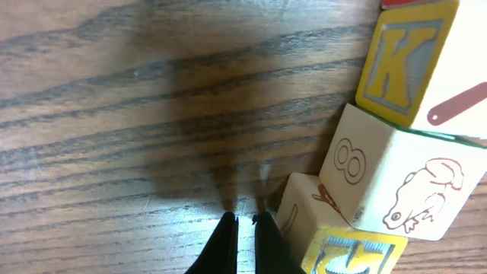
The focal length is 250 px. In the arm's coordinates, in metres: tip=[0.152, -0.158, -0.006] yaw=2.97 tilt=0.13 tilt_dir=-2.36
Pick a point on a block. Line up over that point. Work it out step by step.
Block: at (401, 174)
Going straight down, the gripper lands at: (240, 215)
Gap right in the image ≈ 0.040 m
Gap up in the image ≈ 0.034 m
Image right, in the arm's axes = (cos(yaw), sin(yaw)) = (cos(2.97), sin(2.97)) = (-0.985, 0.171)
Image up, in the arm's axes = (-sin(yaw), cos(yaw)) = (-0.171, -0.985)
Move = gap right × image right + gap up × image up = 0.040 × (-0.985, 0.171) + 0.034 × (-0.171, -0.985) = (-0.045, -0.027) m
New position = tip + move = (0.152, -0.158) + (-0.045, -0.027) = (0.107, -0.185) m
Length of the move = √((-0.045)² + (-0.027)²) = 0.052 m
Lined up before the move (within 0.02 m)? 0.052 ≥ 0.02, so no
